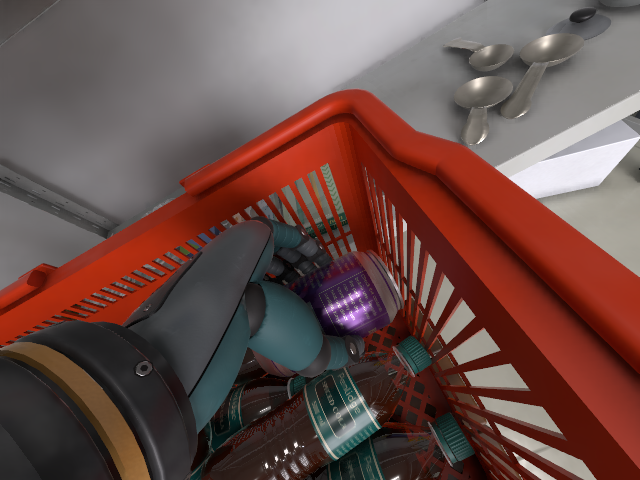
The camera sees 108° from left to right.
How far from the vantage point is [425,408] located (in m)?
0.26

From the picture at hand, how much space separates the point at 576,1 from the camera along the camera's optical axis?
0.50 metres

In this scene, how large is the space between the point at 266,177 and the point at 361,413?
215 mm

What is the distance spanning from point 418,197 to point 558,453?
2.352 feet

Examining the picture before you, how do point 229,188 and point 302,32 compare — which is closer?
point 229,188

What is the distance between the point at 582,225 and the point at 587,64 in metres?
0.43

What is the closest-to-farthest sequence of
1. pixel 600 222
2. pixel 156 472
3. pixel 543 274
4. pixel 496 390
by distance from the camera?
pixel 156 472, pixel 543 274, pixel 496 390, pixel 600 222

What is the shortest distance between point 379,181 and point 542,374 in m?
0.11

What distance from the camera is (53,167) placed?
0.63 meters

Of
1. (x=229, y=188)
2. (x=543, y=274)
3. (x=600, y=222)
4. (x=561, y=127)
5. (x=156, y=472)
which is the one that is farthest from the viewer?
(x=600, y=222)

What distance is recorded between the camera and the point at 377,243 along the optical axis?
247 millimetres

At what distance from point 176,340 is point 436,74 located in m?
0.71

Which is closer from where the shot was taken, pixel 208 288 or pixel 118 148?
pixel 208 288

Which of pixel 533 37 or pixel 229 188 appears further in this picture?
pixel 533 37

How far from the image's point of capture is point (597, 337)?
65 millimetres

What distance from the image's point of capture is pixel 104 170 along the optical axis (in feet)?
2.21

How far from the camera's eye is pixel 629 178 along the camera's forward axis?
25.70 inches

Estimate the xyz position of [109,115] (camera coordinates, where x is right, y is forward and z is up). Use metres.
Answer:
(-0.531, 0.586, 0.314)

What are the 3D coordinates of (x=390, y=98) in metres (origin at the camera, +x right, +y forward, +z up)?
(0.172, 0.566, 0.345)

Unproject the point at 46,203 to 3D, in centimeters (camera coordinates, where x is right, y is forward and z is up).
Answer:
(-75.6, 64.1, 10.1)

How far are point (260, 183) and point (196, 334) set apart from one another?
0.13 meters

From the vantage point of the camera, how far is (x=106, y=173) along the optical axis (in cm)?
68.2

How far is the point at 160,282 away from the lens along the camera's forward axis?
0.23 meters
